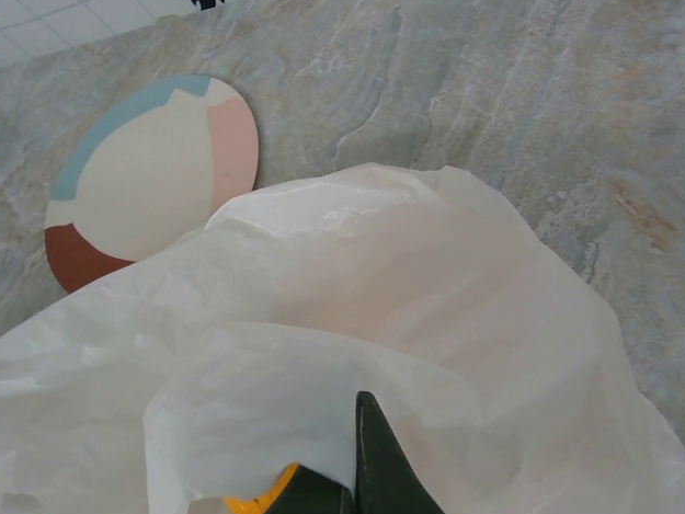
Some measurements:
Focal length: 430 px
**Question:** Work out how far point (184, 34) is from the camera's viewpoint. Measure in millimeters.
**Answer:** 494 millimeters

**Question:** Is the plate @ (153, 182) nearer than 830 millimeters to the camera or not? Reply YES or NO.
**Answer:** YES

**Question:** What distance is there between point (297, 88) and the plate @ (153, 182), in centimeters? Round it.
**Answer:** 17 centimeters

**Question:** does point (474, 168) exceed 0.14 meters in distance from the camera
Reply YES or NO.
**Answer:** YES

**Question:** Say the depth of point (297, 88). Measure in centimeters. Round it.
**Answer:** 41 centimeters

